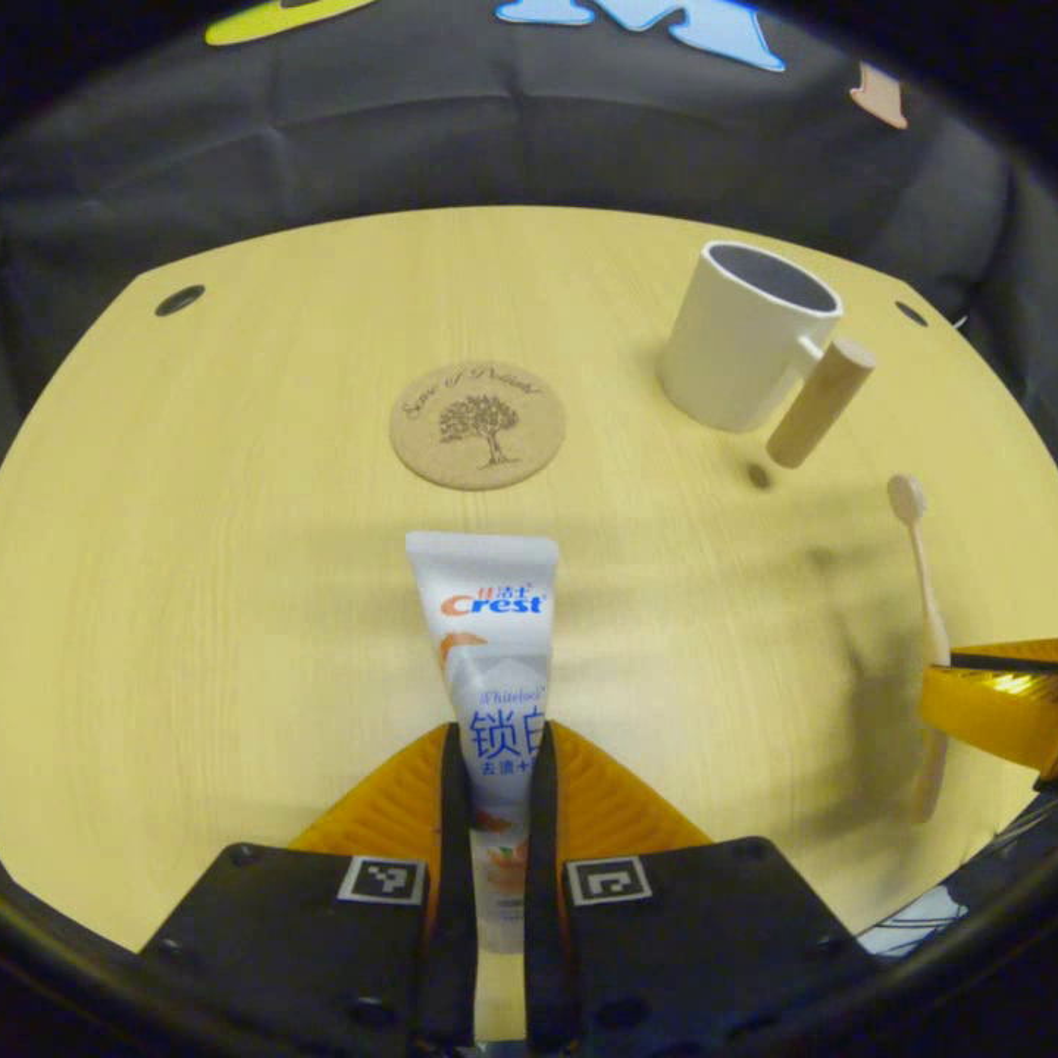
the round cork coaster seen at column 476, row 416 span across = 9.3 centimetres.
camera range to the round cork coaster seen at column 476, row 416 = 24.5 centimetres.
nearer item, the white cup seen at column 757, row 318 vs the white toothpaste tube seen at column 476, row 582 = The white toothpaste tube.
